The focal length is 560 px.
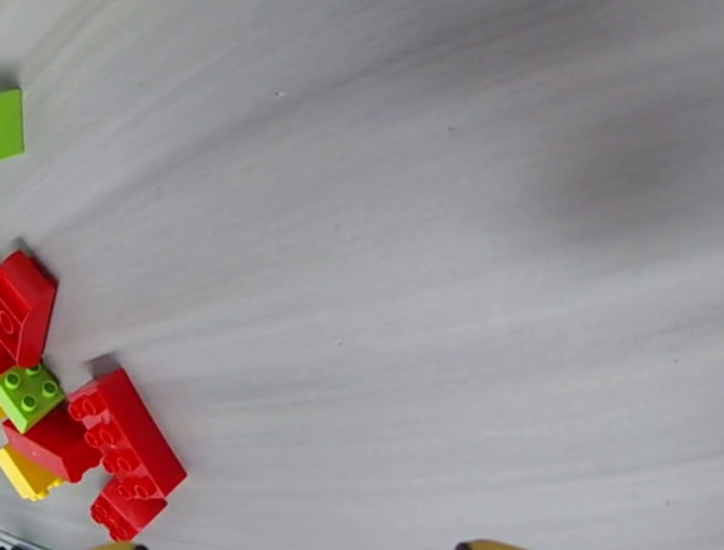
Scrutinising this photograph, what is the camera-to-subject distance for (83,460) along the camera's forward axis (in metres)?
0.264

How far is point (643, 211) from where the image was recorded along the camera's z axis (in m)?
0.132

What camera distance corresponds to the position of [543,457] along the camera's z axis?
0.170 metres

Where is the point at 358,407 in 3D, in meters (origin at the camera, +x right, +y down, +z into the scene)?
(-0.001, 0.046, 0.194)

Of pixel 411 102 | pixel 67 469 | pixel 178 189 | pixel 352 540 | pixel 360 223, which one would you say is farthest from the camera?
pixel 67 469

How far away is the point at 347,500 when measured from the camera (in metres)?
0.213

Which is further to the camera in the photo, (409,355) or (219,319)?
(219,319)

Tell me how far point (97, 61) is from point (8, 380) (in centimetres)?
18.2

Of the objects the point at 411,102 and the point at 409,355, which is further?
the point at 409,355

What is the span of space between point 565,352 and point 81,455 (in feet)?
0.809

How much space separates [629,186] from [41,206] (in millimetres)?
239

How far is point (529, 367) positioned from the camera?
16.1 cm

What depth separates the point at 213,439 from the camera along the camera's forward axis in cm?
23.4

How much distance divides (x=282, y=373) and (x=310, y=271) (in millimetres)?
44

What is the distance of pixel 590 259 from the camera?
14.3 cm

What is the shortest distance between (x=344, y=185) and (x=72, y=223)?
135mm

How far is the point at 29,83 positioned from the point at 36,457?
7.97 inches

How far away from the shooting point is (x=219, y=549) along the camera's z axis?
0.269 m

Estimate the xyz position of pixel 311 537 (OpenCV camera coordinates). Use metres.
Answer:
(-0.021, 0.118, 0.232)

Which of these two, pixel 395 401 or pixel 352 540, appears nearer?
pixel 395 401

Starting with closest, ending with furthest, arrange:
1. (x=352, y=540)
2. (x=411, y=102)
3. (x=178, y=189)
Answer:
(x=411, y=102) → (x=178, y=189) → (x=352, y=540)

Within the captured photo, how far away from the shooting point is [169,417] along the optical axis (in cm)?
24.2

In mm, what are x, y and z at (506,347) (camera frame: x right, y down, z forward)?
(43, 21, 163)
